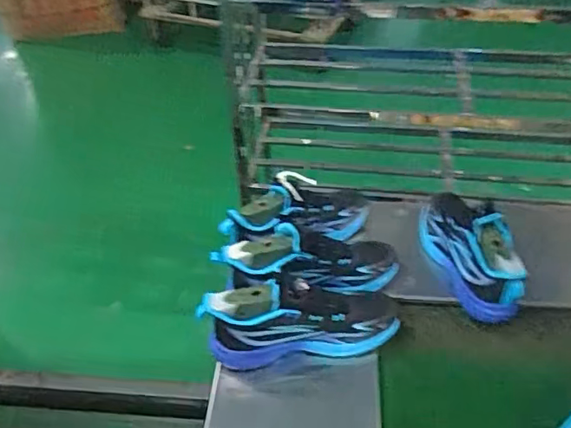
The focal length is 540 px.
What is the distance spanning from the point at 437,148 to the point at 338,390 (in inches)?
32.94

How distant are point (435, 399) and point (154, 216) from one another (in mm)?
1588

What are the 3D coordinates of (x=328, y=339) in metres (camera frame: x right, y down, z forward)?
(0.064, 0.186, 0.797)

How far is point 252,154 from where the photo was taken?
138.0 centimetres

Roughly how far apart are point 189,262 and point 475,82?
119.0 cm

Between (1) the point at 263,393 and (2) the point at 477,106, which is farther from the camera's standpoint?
(2) the point at 477,106

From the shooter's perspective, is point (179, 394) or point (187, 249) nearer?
point (179, 394)

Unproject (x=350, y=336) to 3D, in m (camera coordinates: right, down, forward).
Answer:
(0.096, 0.183, 0.801)

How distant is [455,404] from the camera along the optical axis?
0.844m

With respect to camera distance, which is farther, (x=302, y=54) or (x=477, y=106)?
(x=302, y=54)

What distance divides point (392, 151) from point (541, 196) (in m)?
0.398

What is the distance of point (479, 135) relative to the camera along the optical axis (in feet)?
4.851

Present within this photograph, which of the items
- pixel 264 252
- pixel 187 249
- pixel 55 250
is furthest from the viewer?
pixel 55 250

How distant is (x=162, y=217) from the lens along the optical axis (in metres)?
2.181

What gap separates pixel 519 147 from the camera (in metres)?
1.450

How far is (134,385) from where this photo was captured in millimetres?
1288

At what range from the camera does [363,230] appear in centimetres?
105.9

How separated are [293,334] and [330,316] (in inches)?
2.34

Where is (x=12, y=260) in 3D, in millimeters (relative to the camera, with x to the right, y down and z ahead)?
(-1269, 216, 2496)

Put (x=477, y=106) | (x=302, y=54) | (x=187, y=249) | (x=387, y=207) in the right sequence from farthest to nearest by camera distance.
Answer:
1. (x=187, y=249)
2. (x=302, y=54)
3. (x=477, y=106)
4. (x=387, y=207)

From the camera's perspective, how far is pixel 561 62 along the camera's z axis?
4.360 ft

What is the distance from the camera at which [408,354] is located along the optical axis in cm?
89.1

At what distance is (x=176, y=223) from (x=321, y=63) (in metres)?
1.039
